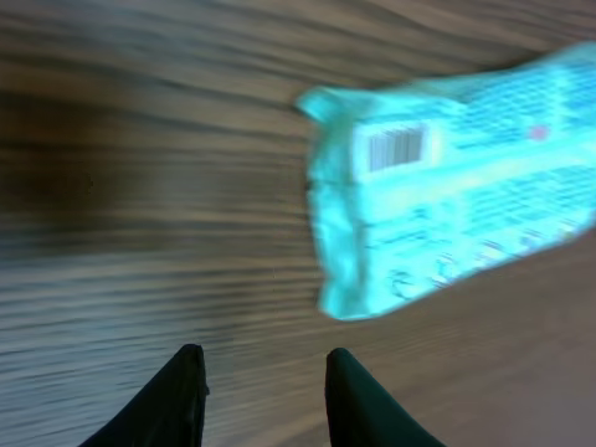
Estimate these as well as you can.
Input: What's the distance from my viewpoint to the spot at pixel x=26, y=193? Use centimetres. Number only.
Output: 9.7
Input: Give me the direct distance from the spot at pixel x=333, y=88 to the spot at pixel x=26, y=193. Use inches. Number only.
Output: 3.7
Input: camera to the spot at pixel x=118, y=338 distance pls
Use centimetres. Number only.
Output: 12.1
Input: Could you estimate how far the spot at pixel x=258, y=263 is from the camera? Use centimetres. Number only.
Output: 13.8
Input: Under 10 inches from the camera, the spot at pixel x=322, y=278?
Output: yes
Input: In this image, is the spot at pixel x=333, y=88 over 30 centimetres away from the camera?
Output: no
